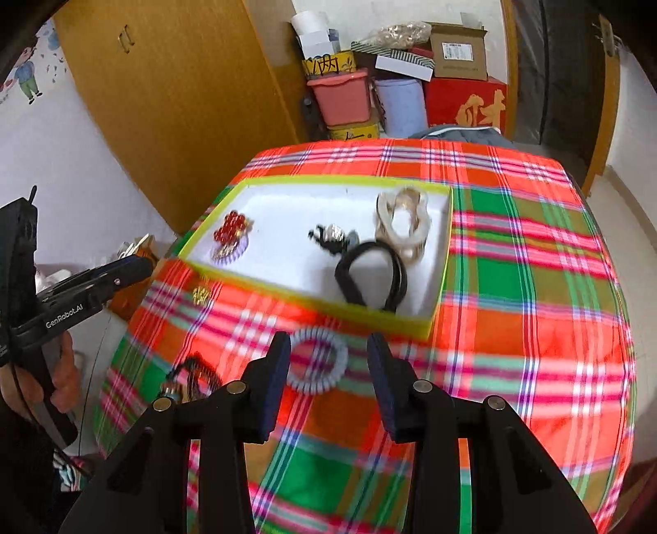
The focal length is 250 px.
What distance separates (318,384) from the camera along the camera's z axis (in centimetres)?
16.8

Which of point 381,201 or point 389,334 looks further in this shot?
point 381,201

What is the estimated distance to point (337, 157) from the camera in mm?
363

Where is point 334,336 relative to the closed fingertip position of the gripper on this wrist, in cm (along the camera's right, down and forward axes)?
(0.5, 1.0, 5.9)

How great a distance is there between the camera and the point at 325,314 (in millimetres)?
207

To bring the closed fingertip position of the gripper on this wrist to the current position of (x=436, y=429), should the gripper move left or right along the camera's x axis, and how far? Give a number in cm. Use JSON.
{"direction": "right", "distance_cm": 3.0}

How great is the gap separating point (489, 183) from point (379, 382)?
0.955 feet

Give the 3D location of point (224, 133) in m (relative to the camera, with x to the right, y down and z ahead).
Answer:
(-0.331, -0.460, 0.677)

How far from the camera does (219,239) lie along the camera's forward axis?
27.5 centimetres

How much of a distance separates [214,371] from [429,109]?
111.3 cm

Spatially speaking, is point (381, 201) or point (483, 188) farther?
point (483, 188)

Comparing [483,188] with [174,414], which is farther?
[483,188]

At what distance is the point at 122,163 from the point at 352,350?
4.006ft

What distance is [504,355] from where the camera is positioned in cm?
14.8

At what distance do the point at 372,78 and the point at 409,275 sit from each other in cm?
91.7

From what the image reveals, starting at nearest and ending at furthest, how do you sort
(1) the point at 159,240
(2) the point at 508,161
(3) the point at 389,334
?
(3) the point at 389,334, (2) the point at 508,161, (1) the point at 159,240

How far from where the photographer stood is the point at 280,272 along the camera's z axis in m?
0.249

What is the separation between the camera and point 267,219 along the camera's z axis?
0.307 m

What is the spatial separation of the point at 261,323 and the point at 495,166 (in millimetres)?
358

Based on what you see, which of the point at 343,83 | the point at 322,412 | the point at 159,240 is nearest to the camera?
the point at 322,412

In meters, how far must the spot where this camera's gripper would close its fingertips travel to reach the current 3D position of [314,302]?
0.066

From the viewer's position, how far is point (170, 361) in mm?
219

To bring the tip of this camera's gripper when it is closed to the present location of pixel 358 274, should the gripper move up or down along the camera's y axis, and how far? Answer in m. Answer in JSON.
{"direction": "up", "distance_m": 0.038}

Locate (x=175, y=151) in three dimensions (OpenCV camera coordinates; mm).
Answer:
(-560, -460, 730)

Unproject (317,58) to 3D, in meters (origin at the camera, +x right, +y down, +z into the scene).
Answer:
(-0.033, -0.769, 0.652)

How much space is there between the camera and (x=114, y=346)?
16.47 inches

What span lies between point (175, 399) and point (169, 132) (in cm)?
88.1
